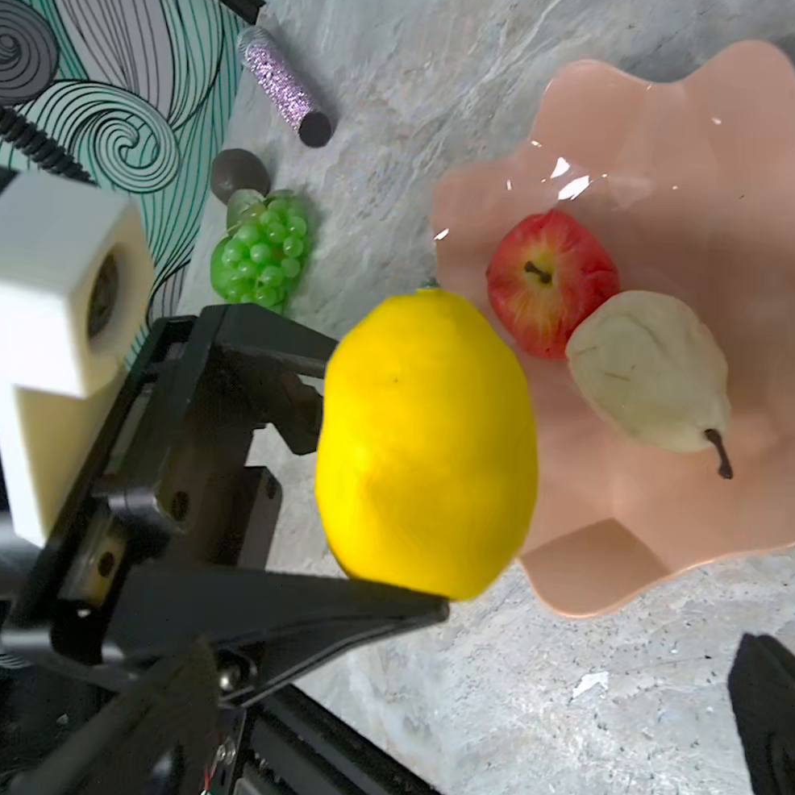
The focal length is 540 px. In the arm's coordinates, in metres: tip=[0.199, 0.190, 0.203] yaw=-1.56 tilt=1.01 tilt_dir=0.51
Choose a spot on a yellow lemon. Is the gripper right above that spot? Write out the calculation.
Yellow lemon: at (426, 446)
Where the gripper would land: (738, 613)
Gap right in the picture ≈ -0.022 m
Gap up in the picture ≈ 0.042 m
Picture right, in the arm's axes = (cos(yaw), sin(yaw)) = (cos(-1.56), sin(-1.56)) = (0.011, -1.000)
Picture up, in the arm's axes = (-sin(yaw), cos(yaw)) = (1.000, 0.011)
Move = gap right × picture right + gap up × picture up = -0.022 × (0.011, -1.000) + 0.042 × (1.000, 0.011) = (0.042, 0.022) m
New position = tip + move = (0.199, 0.190) + (0.042, 0.022) = (0.241, 0.212) m
Distance to move = √(0.042² + 0.022²) = 0.047 m
Lined up (within 0.02 m)? 0.047 ≥ 0.02, so no
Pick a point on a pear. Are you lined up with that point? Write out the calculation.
Pear: at (647, 369)
Where the gripper would land: (738, 613)
Gap right in the picture ≈ -0.003 m
Gap up in the picture ≈ 0.088 m
Picture right, in the arm's axes = (cos(yaw), sin(yaw)) = (cos(-1.56), sin(-1.56)) = (0.011, -1.000)
Picture up, in the arm's axes = (-sin(yaw), cos(yaw)) = (1.000, 0.011)
Move = gap right × picture right + gap up × picture up = -0.003 × (0.011, -1.000) + 0.088 × (1.000, 0.011) = (0.088, 0.004) m
New position = tip + move = (0.199, 0.190) + (0.088, 0.004) = (0.287, 0.194) m
Distance to move = √(0.088² + 0.004²) = 0.088 m
Lined up (within 0.02 m)? 0.088 ≥ 0.02, so no
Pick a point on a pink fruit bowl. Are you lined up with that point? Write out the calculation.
Pink fruit bowl: at (781, 251)
Where the gripper would land: (738, 613)
Gap right in the picture ≈ 0.050 m
Gap up in the picture ≈ 0.140 m
Picture right, in the arm's axes = (cos(yaw), sin(yaw)) = (cos(-1.56), sin(-1.56)) = (0.011, -1.000)
Picture up, in the arm's axes = (-sin(yaw), cos(yaw)) = (1.000, 0.011)
Move = gap right × picture right + gap up × picture up = 0.050 × (0.011, -1.000) + 0.140 × (1.000, 0.011) = (0.141, -0.048) m
New position = tip + move = (0.199, 0.190) + (0.141, -0.048) = (0.340, 0.142) m
Distance to move = √(0.141² + (-0.048)²) = 0.149 m
Lined up (within 0.02 m)? 0.149 ≥ 0.02, so no
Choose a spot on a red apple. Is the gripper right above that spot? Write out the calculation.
Red apple: at (551, 280)
Where the gripper would land: (738, 613)
Gap right in the picture ≈ -0.042 m
Gap up in the picture ≈ 0.139 m
Picture right, in the arm's axes = (cos(yaw), sin(yaw)) = (cos(-1.56), sin(-1.56)) = (0.011, -1.000)
Picture up, in the arm's axes = (-sin(yaw), cos(yaw)) = (1.000, 0.011)
Move = gap right × picture right + gap up × picture up = -0.042 × (0.011, -1.000) + 0.139 × (1.000, 0.011) = (0.139, 0.044) m
New position = tip + move = (0.199, 0.190) + (0.139, 0.044) = (0.338, 0.234) m
Distance to move = √(0.139² + 0.044²) = 0.146 m
Lined up (within 0.02 m)? 0.146 ≥ 0.02, so no
